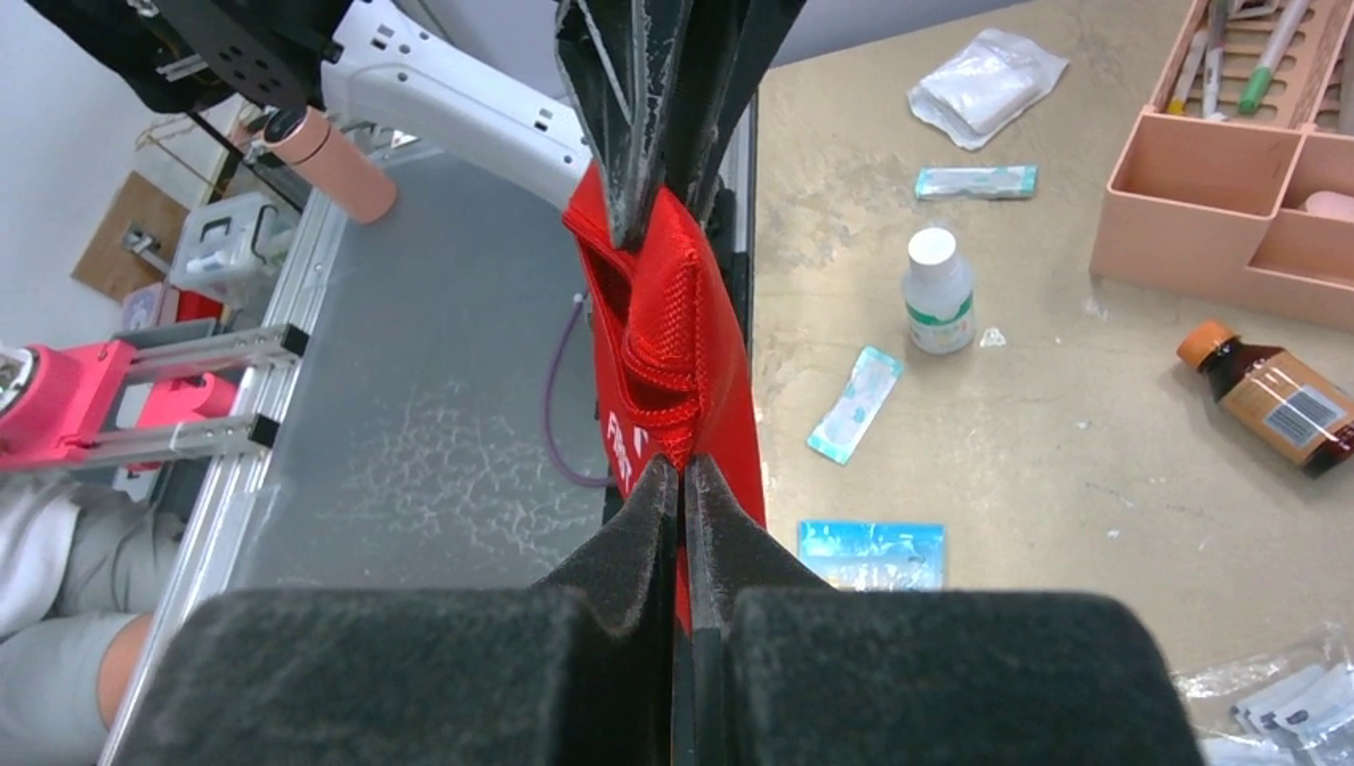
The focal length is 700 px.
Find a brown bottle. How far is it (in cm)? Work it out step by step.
Pixel: (1290, 406)
Edge pixels: (1246, 425), (1298, 361)
Apparent span = √((1298 − 1246)² + (425 − 361)²) = 82 px
Physical span ≈ 4.3 cm
Distance from the camera = focal length × physical span / apparent span = 700 × 4.3 / 82 = 36.7 cm
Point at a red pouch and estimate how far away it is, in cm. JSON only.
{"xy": [669, 351], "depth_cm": 13.0}
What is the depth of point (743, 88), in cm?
20.0
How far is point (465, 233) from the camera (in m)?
0.742
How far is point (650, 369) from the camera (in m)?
0.132
